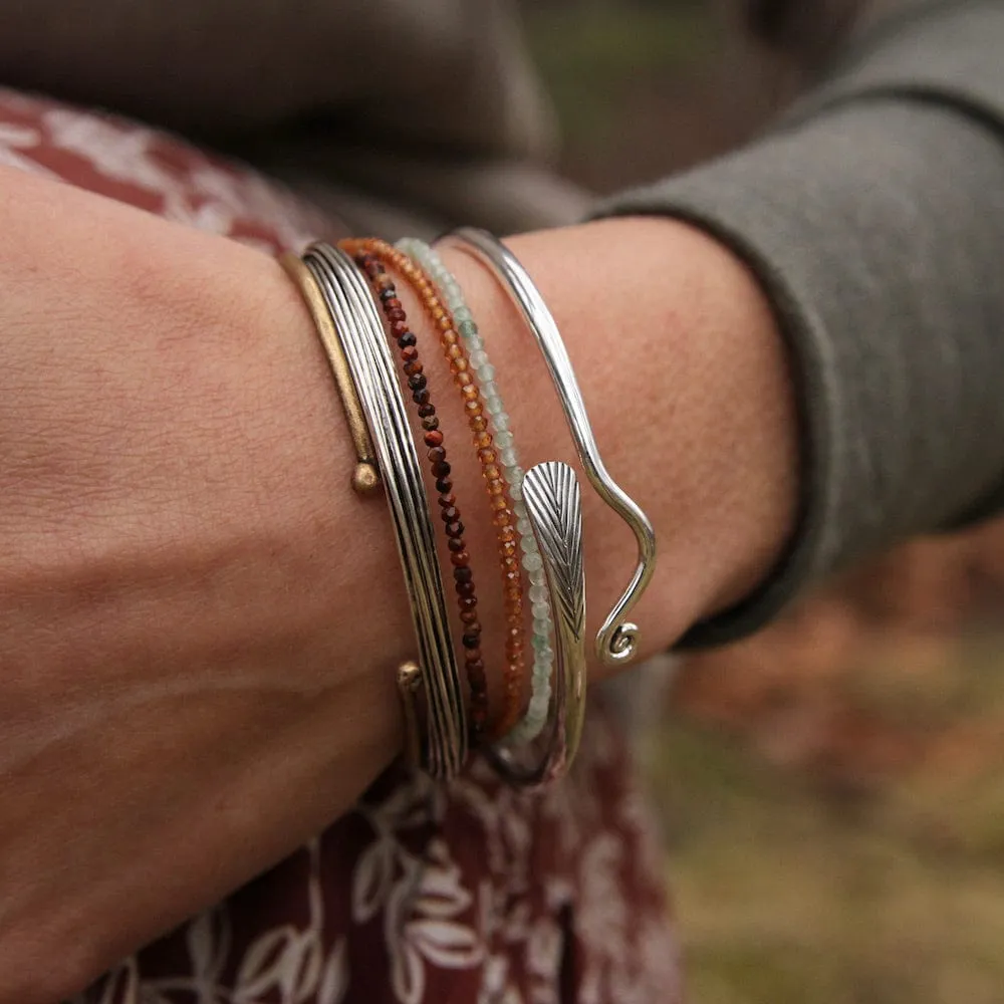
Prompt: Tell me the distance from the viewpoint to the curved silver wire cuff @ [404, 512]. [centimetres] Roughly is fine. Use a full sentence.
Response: From the lens, the curved silver wire cuff @ [404, 512] is about 17 centimetres away.

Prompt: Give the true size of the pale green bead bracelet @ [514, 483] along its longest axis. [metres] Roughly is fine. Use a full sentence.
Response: The longest measurement of the pale green bead bracelet @ [514, 483] is around 0.06 metres.

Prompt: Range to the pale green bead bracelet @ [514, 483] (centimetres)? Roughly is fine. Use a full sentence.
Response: The pale green bead bracelet @ [514, 483] is at a depth of 17 centimetres.

